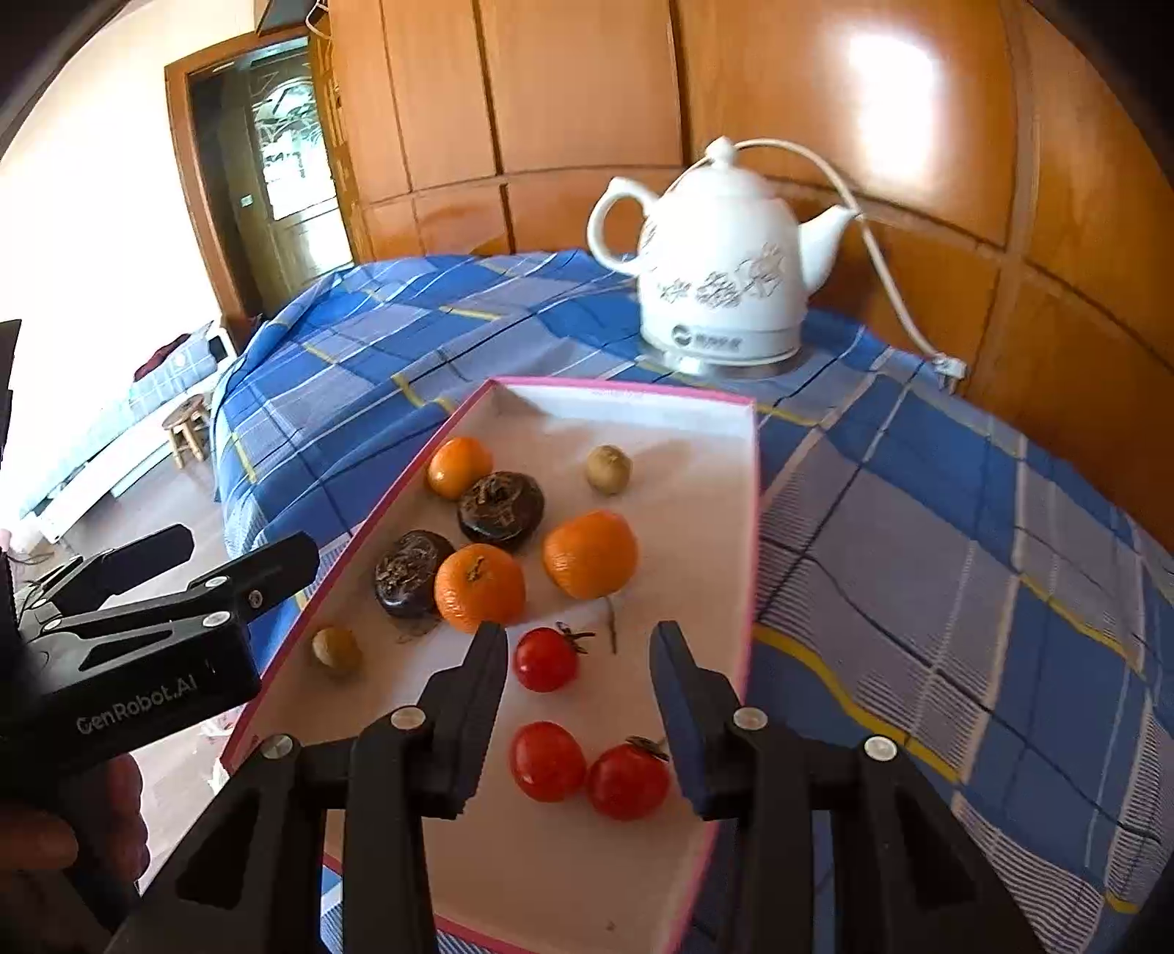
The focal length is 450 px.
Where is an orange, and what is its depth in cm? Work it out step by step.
Location: (459, 467)
Opposite edges: (430, 488), (482, 444)
Apparent size = sqrt((482 - 430)**2 + (488 - 444)**2) = 68 px
True size ~ 3.9 cm
Distance from the camera = focal length * true size / apparent size = 450 * 3.9 / 68 = 25.8 cm
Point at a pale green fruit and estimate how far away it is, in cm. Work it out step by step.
Location: (607, 468)
Opposite edges: (608, 445), (608, 497)
Apparent size = 497 - 445 = 52 px
True size ~ 2.8 cm
Distance from the camera = focal length * true size / apparent size = 450 * 2.8 / 52 = 24.2 cm
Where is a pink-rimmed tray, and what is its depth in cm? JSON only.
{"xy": [749, 514], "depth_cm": 20.1}
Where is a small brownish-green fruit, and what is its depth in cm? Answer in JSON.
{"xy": [336, 650], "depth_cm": 17.3}
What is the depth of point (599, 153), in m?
0.477
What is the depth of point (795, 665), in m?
0.169
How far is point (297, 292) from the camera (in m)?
3.144
